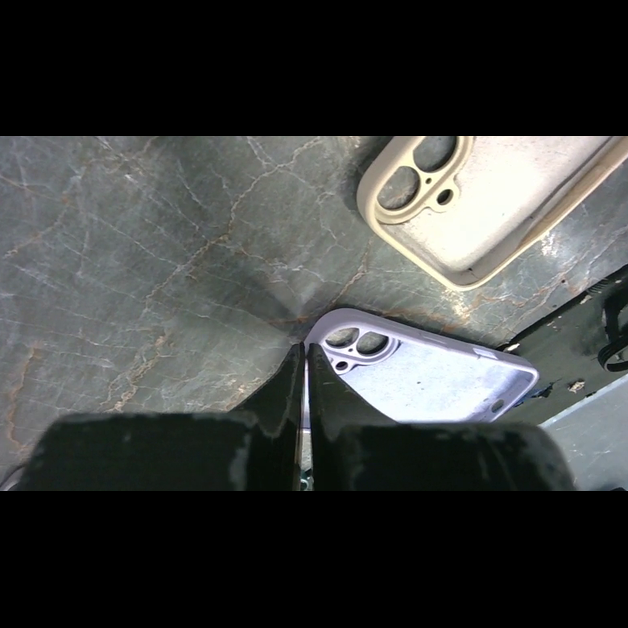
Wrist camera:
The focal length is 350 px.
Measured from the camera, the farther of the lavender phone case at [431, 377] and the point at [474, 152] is the lavender phone case at [431, 377].
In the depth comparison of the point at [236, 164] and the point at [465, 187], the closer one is the point at [236, 164].
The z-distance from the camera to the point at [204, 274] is 13 cm.
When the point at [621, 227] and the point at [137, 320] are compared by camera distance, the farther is the point at [621, 227].
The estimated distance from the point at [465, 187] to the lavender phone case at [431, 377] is 11 cm.
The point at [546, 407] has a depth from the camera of 26 cm.
